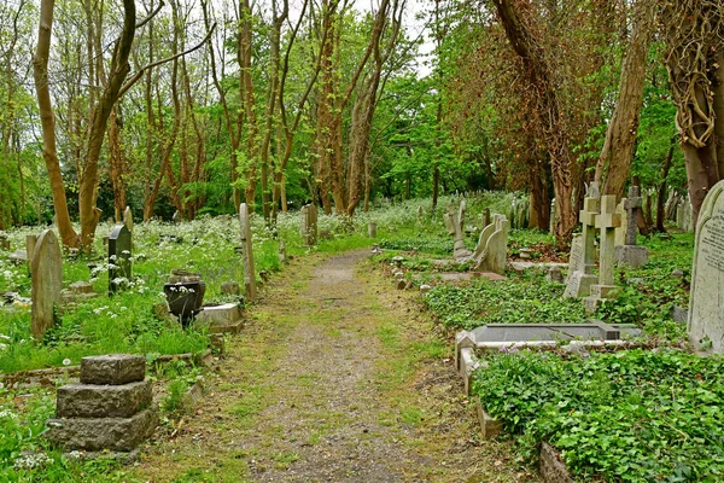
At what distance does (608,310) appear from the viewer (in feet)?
23.5

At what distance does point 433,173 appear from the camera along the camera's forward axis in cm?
3006

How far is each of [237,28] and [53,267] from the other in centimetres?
1509

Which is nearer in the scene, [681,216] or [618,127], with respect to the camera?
[618,127]

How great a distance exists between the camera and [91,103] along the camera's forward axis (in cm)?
1938

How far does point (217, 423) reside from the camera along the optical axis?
4.83m

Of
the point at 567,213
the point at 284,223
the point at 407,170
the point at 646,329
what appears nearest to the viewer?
the point at 646,329

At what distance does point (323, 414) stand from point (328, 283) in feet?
24.4

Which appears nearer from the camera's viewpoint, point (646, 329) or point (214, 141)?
point (646, 329)

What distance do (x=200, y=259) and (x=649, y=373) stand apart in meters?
9.35

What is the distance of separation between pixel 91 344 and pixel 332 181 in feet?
57.8

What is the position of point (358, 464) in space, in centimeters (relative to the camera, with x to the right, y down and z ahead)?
(-2, 162, 407)

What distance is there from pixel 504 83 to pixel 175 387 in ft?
28.6

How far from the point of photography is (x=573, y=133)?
12547 mm

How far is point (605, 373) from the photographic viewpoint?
435cm

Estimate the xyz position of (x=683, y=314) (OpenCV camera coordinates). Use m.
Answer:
(3.67, 0.83, 6.40)

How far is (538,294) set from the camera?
8.58 metres

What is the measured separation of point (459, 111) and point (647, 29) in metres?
4.19

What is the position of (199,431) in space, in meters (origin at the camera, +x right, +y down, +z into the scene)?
(-1.33, 1.56, 4.61)

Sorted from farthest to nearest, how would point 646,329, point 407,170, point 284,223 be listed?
1. point 407,170
2. point 284,223
3. point 646,329

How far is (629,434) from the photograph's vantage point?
3232 mm

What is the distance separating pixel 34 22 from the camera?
23.0m
